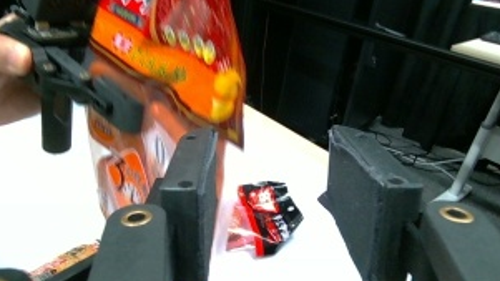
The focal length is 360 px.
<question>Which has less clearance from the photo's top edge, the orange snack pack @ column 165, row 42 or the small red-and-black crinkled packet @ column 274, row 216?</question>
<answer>the orange snack pack</answer>
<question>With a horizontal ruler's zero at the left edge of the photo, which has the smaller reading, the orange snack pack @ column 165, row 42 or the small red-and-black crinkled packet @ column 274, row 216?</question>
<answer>the orange snack pack</answer>
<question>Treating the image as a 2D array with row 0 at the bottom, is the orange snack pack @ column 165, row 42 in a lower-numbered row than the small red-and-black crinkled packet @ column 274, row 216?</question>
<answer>no</answer>
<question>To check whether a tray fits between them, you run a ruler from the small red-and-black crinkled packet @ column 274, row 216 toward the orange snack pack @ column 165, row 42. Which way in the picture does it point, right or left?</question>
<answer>left</answer>
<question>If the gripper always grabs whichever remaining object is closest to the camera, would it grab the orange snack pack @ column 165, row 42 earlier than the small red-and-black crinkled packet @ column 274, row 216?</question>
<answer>yes</answer>
